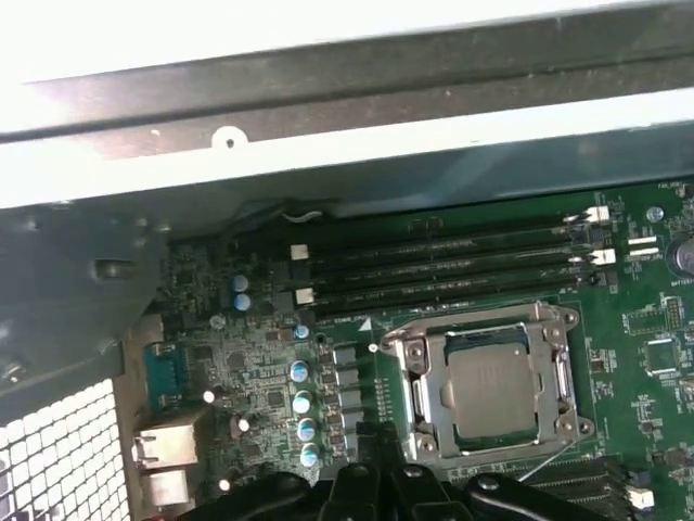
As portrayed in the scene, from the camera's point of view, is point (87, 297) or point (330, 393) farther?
point (330, 393)

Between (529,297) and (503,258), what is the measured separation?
2.4 cm

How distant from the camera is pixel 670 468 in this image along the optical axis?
8.48 inches

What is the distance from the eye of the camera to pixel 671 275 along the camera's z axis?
0.717ft

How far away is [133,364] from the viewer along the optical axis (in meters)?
0.190

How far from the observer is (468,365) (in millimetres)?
206

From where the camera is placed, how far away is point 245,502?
0.092m

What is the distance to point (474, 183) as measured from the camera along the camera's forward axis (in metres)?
0.175

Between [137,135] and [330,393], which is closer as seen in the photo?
[137,135]

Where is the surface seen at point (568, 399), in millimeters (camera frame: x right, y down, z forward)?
(109, 66, 209)

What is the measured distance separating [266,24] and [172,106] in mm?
19

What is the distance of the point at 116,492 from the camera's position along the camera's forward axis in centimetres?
16.9

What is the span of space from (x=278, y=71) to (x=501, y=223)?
175 millimetres

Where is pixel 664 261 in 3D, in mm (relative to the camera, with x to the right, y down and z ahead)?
(163, -2, 218)

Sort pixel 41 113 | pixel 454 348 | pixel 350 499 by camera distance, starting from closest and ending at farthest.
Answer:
1. pixel 41 113
2. pixel 350 499
3. pixel 454 348

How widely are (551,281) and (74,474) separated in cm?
21.8

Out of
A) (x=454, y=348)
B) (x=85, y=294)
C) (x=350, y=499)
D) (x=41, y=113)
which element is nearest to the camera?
(x=41, y=113)

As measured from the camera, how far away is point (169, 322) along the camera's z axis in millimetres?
211

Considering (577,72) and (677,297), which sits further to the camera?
(677,297)

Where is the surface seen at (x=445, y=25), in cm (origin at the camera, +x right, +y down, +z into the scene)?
(1.5, -3.7, 6.5)

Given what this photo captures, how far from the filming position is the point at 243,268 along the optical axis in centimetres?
21.4

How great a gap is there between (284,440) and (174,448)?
5.3 centimetres
